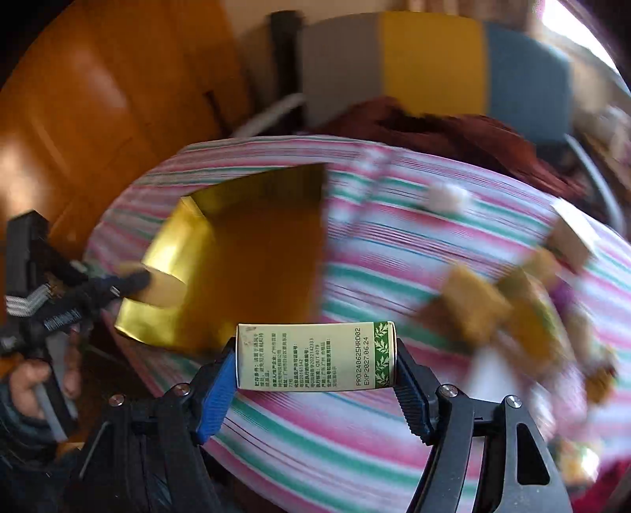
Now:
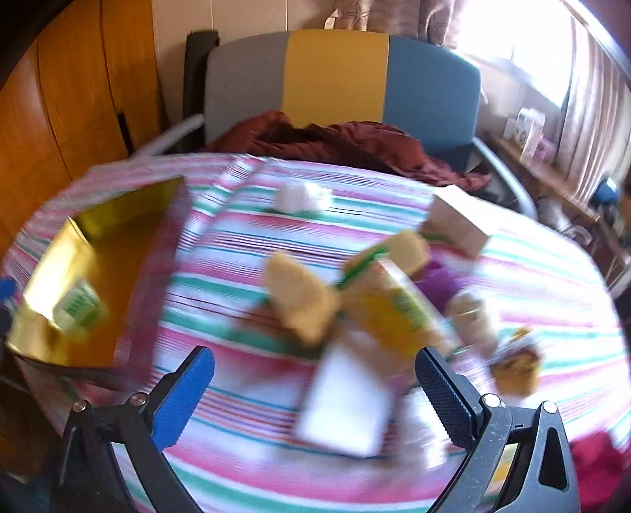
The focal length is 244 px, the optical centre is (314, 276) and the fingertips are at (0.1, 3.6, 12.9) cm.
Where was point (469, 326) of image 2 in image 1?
[578, 340]
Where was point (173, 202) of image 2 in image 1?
[318, 188]
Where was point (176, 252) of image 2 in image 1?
[326, 241]
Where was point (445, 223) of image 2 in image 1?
[562, 239]
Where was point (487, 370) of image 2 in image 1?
[582, 379]
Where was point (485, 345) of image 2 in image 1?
[584, 358]
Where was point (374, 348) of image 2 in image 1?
[518, 352]
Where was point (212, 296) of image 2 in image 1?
[378, 290]
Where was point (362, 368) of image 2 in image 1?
[507, 367]
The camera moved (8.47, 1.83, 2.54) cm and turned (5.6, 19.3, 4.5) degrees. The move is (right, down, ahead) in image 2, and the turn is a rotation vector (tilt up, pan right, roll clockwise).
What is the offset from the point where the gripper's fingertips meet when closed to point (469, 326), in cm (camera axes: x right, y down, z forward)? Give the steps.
Match in image 1: (578, 340)
Lens distortion: too large to triangulate
Depth by eye ≈ 17.0 cm
Right of the camera ≈ 13.0 cm
Down from the camera ≈ 4.2 cm
Offset = (right, down, depth) - fingertips = (13.0, 4.2, 17.0) - (0.1, 3.6, 12.9) = (12.9, 0.6, 4.1) cm
Between the fingers? no
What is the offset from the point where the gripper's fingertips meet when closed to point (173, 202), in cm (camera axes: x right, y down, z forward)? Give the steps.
Match in image 1: (318, 188)
Lens distortion: too large to triangulate
Depth by eye ≈ 24.1 cm
Right of the camera ≈ -16.5 cm
Down from the camera ≈ -8.7 cm
Offset = (right, down, depth) - fingertips = (-16.5, -8.7, 24.1) - (0.1, 3.6, 12.9) = (-16.6, -12.3, 11.2) cm
Between the fingers? no
